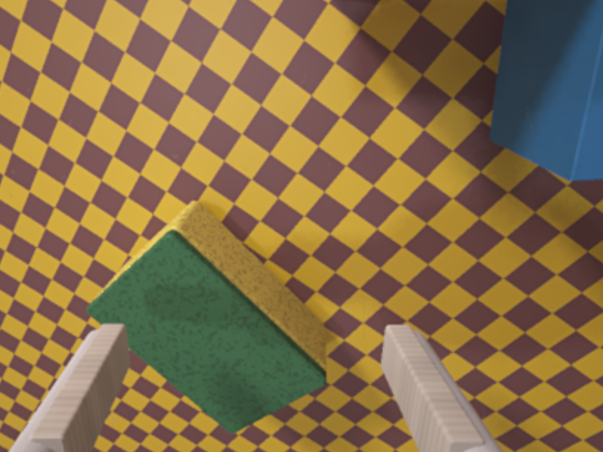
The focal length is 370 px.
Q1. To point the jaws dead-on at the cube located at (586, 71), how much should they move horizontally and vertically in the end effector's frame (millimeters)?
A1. right by 78, then up by 86

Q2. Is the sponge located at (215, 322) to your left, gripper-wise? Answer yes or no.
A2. yes

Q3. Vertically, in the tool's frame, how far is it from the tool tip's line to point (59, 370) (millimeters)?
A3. down by 85

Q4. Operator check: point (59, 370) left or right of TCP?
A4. left

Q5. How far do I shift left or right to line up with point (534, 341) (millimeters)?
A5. right by 129

